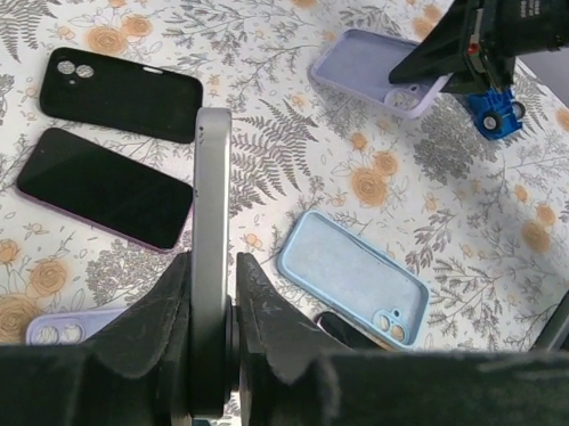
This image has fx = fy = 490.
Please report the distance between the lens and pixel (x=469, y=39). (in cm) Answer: It's about 44.4 centimeters away.
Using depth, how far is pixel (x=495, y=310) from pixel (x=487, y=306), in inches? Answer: Around 0.4 inches.
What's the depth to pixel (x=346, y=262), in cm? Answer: Maybe 49.1 centimeters.
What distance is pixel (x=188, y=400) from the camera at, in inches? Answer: Maybe 3.8 inches.
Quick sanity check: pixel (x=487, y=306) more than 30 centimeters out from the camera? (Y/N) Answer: Y
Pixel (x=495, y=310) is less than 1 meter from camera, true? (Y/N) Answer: Y
